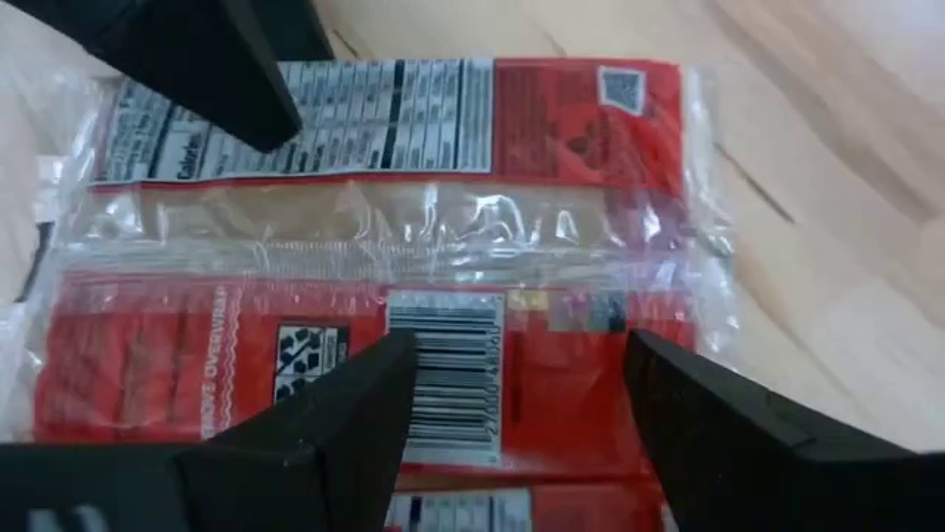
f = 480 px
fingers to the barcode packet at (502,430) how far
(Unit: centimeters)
1.8cm.
